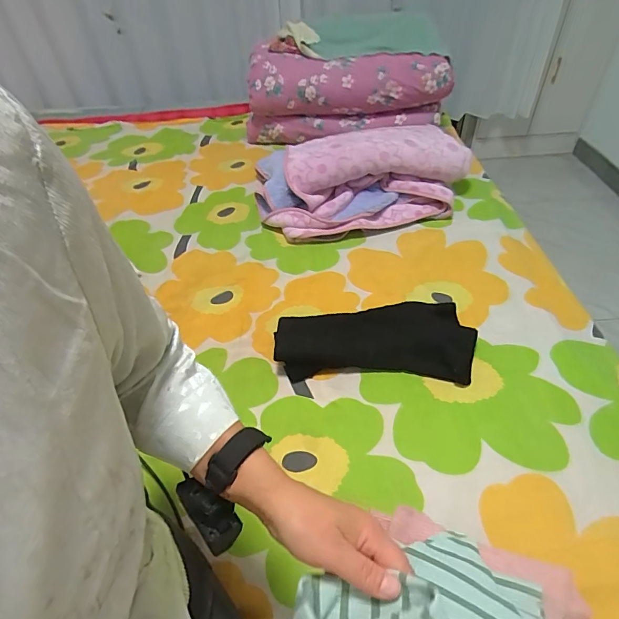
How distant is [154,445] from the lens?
0.361 m

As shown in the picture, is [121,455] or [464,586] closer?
[121,455]

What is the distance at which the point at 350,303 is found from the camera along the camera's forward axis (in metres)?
0.862

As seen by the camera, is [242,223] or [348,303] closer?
[348,303]

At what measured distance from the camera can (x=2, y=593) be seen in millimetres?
182

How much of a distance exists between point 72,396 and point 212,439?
0.162m

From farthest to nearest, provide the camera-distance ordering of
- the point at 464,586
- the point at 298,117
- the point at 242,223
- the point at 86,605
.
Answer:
the point at 298,117
the point at 242,223
the point at 464,586
the point at 86,605

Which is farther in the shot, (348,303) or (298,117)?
(298,117)

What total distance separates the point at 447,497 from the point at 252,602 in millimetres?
293

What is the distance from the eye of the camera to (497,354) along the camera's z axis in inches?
29.30

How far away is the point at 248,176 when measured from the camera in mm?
1304

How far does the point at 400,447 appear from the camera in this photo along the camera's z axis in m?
0.628

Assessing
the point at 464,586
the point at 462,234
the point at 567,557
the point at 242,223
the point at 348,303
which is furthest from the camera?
the point at 242,223

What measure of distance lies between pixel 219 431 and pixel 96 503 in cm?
13.2

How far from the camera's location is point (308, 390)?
71.9 centimetres

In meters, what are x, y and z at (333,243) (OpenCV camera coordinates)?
(0.059, -0.165, 1.014)

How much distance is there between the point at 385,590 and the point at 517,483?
0.377 meters

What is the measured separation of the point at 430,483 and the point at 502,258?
559 millimetres

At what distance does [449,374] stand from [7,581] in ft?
2.137

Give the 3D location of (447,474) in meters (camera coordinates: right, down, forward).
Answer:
(0.203, 0.242, 0.599)

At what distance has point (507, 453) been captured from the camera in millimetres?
612

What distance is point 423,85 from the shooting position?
1188mm

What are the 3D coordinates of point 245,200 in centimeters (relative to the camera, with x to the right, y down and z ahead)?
(-18.6, -31.7, 118.7)
